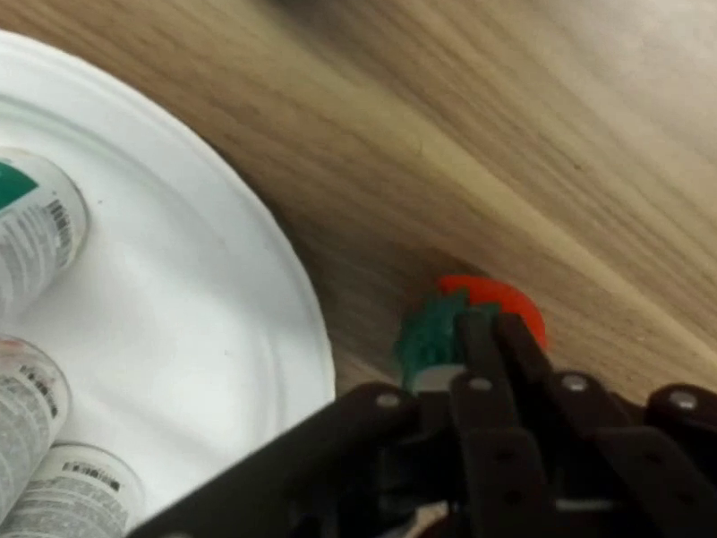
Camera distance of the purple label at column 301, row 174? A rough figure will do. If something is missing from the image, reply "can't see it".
can't see it
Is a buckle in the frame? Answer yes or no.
no
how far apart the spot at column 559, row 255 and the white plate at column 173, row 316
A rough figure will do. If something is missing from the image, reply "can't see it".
The distance is about 13 cm.
